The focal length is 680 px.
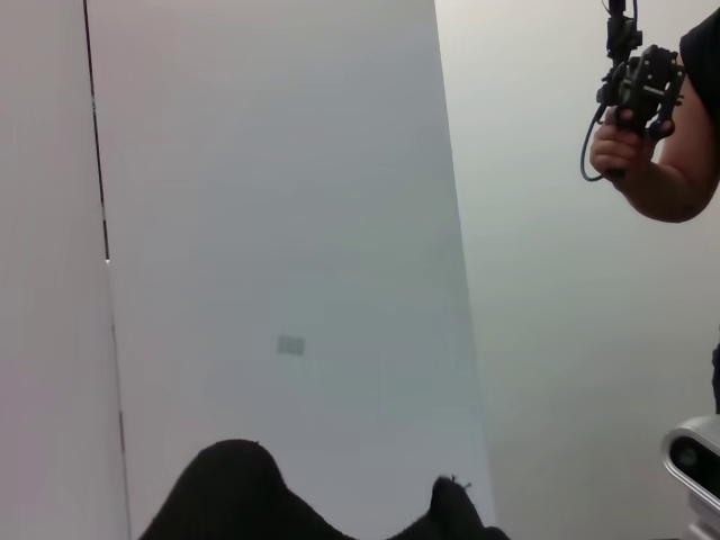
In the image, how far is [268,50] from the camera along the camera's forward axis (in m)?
0.807

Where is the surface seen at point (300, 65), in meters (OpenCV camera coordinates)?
(-0.060, -0.243, 0.803)

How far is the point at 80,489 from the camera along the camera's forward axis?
2.291 ft

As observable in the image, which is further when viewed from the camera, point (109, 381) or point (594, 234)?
point (594, 234)

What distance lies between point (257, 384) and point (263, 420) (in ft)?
0.134

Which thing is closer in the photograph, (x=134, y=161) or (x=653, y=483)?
(x=134, y=161)

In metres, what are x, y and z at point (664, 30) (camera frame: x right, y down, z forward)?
(0.776, -0.604, 1.723)

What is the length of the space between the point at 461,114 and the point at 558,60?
0.988 ft

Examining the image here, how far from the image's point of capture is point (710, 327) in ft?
6.217

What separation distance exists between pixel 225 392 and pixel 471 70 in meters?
1.463

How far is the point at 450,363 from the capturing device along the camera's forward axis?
765 millimetres

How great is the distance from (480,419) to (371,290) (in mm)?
186

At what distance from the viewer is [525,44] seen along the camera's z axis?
76.46 inches

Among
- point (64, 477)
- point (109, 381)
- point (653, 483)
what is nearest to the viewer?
point (64, 477)

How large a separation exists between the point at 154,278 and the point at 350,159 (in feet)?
0.867

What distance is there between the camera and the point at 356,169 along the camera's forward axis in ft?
2.588

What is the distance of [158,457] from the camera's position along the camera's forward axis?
0.776m

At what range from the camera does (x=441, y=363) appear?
76.6 centimetres

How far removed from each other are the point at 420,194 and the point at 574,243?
126.5 cm

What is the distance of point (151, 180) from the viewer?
803 mm

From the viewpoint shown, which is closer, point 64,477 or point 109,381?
point 64,477

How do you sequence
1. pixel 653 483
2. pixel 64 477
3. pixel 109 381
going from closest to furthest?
pixel 64 477 → pixel 109 381 → pixel 653 483

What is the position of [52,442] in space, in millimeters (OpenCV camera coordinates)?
(-286, 162, 660)
